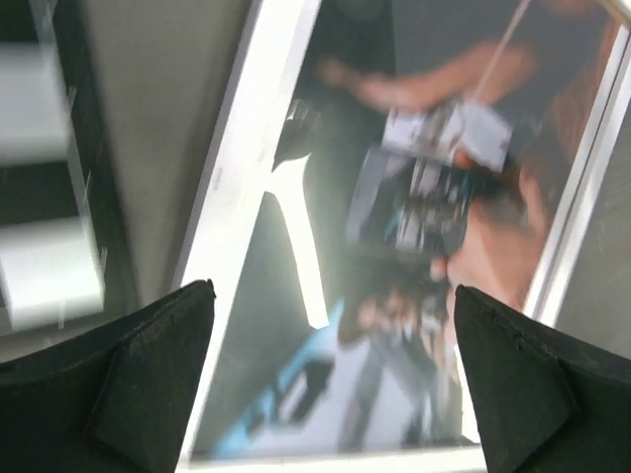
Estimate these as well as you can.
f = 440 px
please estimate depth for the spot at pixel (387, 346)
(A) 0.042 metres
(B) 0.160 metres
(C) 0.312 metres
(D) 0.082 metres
C

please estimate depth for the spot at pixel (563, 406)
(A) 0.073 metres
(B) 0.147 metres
A

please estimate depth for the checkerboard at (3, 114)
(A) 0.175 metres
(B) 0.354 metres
A

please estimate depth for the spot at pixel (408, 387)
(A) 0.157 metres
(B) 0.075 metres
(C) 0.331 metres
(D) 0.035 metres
C

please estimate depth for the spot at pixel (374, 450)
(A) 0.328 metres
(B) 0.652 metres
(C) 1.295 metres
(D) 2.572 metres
A

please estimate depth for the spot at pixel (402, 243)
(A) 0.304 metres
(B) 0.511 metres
A

